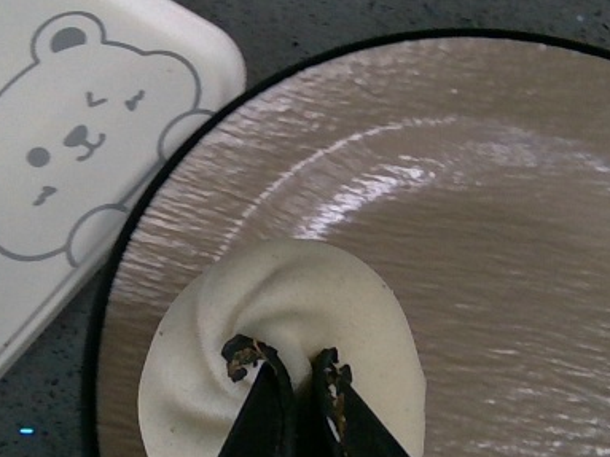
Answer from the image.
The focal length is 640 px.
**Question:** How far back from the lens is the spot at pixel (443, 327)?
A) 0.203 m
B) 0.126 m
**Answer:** A

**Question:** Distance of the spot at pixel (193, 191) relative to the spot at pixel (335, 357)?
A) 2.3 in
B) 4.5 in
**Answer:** B

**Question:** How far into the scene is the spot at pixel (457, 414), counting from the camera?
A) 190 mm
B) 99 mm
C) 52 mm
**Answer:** A

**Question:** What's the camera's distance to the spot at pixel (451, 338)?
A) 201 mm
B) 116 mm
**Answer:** A

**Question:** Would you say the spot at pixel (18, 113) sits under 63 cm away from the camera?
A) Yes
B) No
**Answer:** A

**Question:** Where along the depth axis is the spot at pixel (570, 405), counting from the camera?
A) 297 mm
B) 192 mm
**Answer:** B

